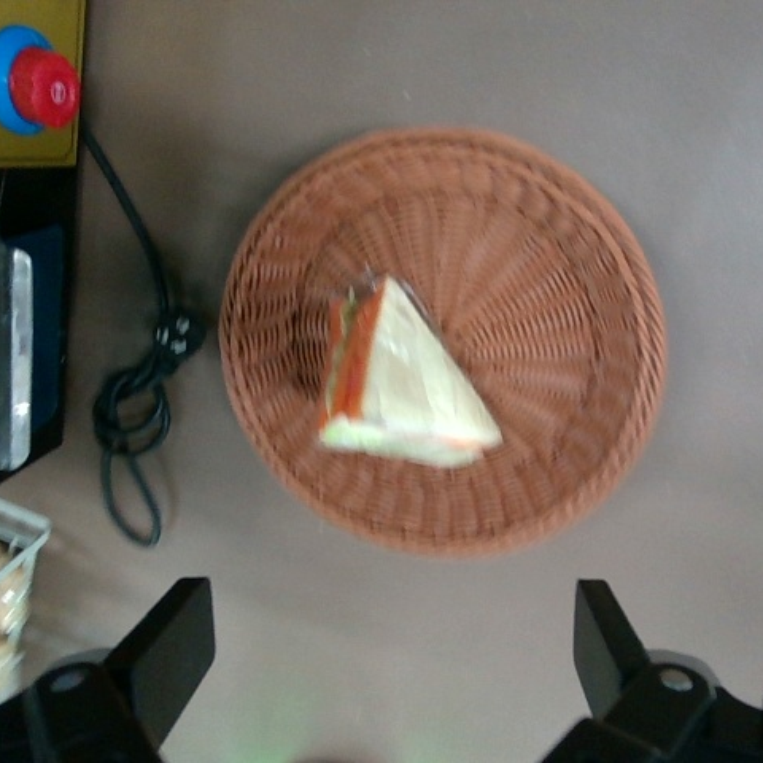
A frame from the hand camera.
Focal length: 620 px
Input: To put a marker next to the red button located at (30,89) on the side farthest from the sandwich, should it go on the left or right of the red button located at (30,89) in the photo?
Output: left
Input: Plotting raw top-origin pixel (x, y) centers on a standard y-up chart, which point sits nearer the chart's bottom, the red button located at (30,89) or the sandwich?
Output: the red button
Input: Treating the image as a 2D array with row 0 at the bottom, is the red button located at (30,89) in a higher-numbered row than the sandwich?
Output: yes
Input: If the red button located at (30,89) started tipping sideways toward the sandwich, which side of the red button located at (30,89), right or left as the camera sees it, would need a brace?
Output: right
